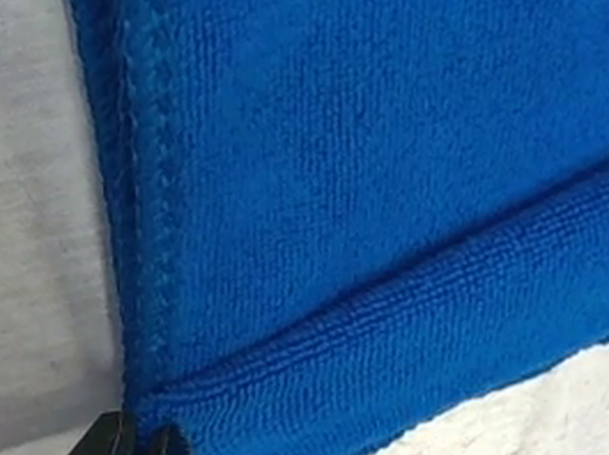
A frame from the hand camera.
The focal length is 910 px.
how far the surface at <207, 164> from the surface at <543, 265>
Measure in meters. It comes to 0.073 m.
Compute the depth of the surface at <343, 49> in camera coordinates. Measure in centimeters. I'd say 13.6 cm.
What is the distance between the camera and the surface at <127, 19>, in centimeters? I'd say 11.5 cm.
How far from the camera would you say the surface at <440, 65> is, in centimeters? 14.7 cm, roughly.
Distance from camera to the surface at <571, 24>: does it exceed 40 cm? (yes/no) no
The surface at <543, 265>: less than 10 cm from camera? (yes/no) no
